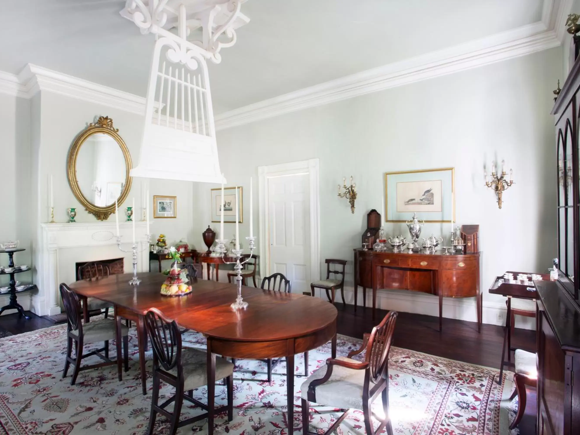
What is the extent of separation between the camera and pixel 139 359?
282cm

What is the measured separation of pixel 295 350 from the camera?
6.44ft

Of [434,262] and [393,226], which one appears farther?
[393,226]

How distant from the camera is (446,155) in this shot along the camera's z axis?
428cm

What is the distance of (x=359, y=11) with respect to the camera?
3325 mm

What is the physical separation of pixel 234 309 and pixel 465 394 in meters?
1.90

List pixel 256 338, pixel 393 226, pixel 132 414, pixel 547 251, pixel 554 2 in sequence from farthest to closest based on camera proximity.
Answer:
pixel 393 226 > pixel 547 251 > pixel 554 2 > pixel 132 414 > pixel 256 338

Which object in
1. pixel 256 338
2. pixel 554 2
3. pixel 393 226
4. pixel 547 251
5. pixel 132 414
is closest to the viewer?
pixel 256 338

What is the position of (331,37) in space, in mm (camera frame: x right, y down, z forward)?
(492, -2107, 3811)

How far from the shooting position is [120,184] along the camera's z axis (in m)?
5.78

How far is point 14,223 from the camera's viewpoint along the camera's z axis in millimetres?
5053

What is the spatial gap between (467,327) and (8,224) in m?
6.62

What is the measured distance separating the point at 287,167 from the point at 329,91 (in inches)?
55.7

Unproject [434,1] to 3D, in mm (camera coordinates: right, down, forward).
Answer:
(1418, -2114, 3179)

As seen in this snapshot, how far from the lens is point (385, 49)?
13.4 feet

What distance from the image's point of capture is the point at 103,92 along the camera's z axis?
5439 mm

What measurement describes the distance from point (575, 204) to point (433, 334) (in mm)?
2605

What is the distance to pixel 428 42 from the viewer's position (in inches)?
156

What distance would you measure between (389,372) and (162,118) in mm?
4953

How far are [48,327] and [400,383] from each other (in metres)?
4.39

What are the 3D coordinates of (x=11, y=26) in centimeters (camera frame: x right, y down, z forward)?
(-309, -212, 366)

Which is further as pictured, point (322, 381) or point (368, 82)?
point (368, 82)

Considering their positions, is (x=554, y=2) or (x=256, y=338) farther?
(x=554, y=2)
